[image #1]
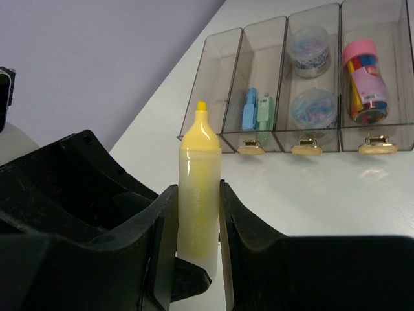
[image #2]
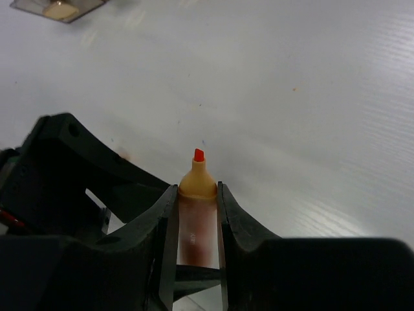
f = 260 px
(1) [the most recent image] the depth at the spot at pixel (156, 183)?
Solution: In camera coordinates, the spot at pixel (156, 183) has a depth of 6.8 inches.
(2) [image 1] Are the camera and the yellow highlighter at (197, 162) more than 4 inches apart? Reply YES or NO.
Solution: YES
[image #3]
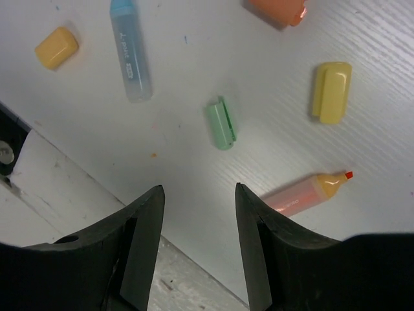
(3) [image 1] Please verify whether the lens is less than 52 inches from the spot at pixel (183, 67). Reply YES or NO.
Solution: YES
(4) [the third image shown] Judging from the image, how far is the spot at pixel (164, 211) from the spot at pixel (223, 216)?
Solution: The estimated distance from the spot at pixel (223, 216) to the spot at pixel (164, 211) is 2.5 inches.
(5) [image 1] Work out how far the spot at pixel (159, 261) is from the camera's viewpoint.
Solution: The depth of the spot at pixel (159, 261) is 3.2 inches.
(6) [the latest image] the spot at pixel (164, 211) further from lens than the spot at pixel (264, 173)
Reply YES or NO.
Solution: YES
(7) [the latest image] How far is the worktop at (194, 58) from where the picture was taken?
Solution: The camera's distance to the worktop at (194, 58) comes out to 8.8 inches.
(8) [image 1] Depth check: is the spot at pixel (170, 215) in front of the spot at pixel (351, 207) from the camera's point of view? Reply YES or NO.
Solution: YES
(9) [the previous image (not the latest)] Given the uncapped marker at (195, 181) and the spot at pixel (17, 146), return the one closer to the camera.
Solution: In the comparison between the uncapped marker at (195, 181) and the spot at pixel (17, 146), the closer to the camera is the uncapped marker at (195, 181).
